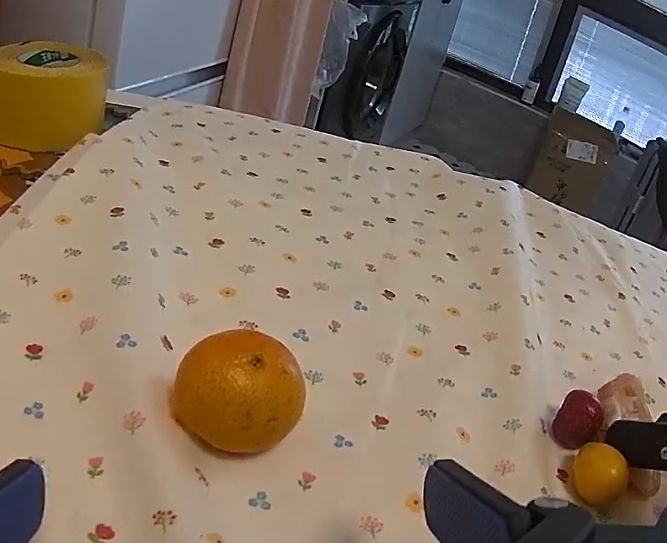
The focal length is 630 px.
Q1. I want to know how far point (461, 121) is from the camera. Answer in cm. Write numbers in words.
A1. two hundred seventy-nine centimetres

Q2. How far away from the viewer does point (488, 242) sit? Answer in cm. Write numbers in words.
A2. thirty-nine centimetres

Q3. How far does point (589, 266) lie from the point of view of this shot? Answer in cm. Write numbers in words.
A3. forty-three centimetres

